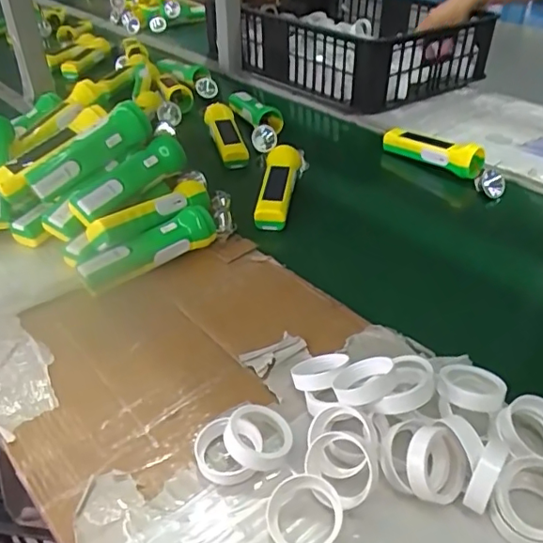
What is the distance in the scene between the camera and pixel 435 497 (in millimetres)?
396

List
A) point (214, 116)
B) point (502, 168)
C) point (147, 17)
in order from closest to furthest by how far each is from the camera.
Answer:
point (502, 168) < point (214, 116) < point (147, 17)

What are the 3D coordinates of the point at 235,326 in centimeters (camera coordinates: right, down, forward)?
(-3.8, 5.7, 56.5)

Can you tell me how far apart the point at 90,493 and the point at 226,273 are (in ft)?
0.95

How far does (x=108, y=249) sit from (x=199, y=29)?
1235 millimetres

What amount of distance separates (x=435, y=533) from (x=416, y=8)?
4.061 feet

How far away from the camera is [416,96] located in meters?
1.09

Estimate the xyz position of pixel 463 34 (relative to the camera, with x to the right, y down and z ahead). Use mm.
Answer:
(386, -476, 1079)

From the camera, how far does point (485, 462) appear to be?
14.70 inches

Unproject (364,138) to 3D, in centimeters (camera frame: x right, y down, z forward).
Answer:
(17.3, -24.6, 99.9)

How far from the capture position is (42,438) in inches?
17.98

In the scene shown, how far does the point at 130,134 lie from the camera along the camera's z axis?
68.6 centimetres

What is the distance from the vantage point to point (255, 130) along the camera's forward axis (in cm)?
89.1

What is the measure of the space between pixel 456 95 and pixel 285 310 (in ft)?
2.51

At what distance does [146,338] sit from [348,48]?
2.362 ft

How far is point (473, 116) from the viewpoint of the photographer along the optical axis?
1031mm

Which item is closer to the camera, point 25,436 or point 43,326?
point 25,436

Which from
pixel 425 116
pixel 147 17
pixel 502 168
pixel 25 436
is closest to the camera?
pixel 25 436

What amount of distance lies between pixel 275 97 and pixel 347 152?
0.749ft

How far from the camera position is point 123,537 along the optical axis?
1.265 ft

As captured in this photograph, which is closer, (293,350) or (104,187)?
(293,350)

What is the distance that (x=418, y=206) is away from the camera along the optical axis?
2.888 feet

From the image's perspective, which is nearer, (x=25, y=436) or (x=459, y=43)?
(x=25, y=436)
